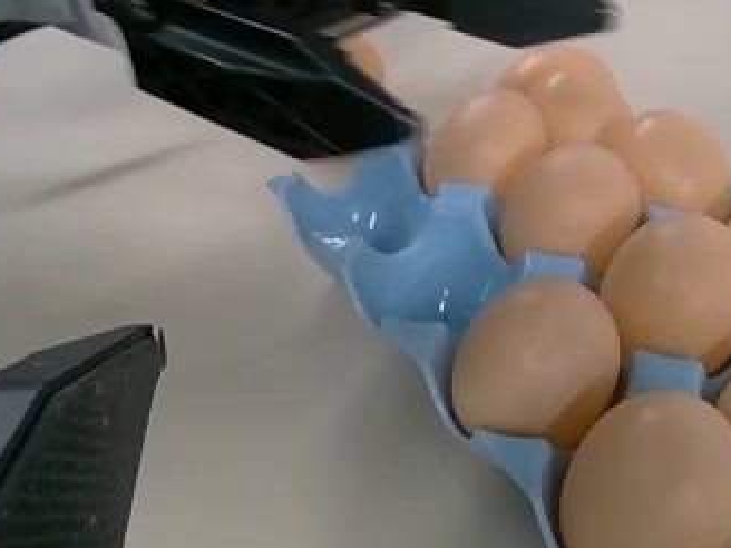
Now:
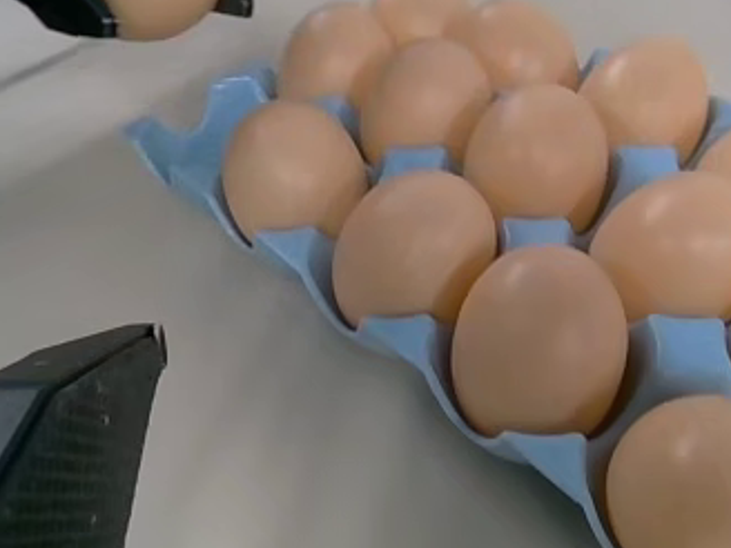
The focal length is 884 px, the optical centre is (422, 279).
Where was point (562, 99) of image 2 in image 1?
[711, 230]
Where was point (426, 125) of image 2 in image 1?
[569, 233]
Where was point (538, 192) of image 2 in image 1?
[674, 327]
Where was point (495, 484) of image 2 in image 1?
out of view
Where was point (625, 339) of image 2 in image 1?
out of view
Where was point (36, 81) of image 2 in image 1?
hidden
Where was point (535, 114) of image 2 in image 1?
[685, 244]
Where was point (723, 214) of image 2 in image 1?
out of view
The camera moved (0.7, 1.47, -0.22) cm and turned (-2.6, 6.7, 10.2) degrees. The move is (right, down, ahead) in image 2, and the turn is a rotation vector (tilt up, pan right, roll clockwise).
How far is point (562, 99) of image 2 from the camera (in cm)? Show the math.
Same point in image 1: (711, 230)
Lens distortion: small
With the camera's turn undone = (711, 230) rotated by (2.6, -6.7, -10.2) degrees = (586, 152)
Parallax in y = 152 - 99 = 53 px
Pixels from centre = 152 - 279 = -127 px
Depth = (focal length * move down - pixels from centre * move ahead) / parallax = (884 * 1.47 - (-127) * (-0.22)) / 53 = (1299.48 - 27.94) / 53 = 1271.54 / 53 = 24.0 cm
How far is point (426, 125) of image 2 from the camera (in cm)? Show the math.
Same point in image 1: (569, 233)
Lens distortion: small
With the camera's turn undone = (569, 233) rotated by (2.6, -6.7, -10.2) degrees = (451, 178)
Parallax in y = 178 - 125 = 53 px
Pixels from centre = 178 - 279 = -101 px
Depth = (focal length * move down - pixels from centre * move ahead) / parallax = (884 * 1.47 - (-101) * (-0.22)) / 53 = (1299.48 - 22.22) / 53 = 1277.26 / 53 = 24.1 cm
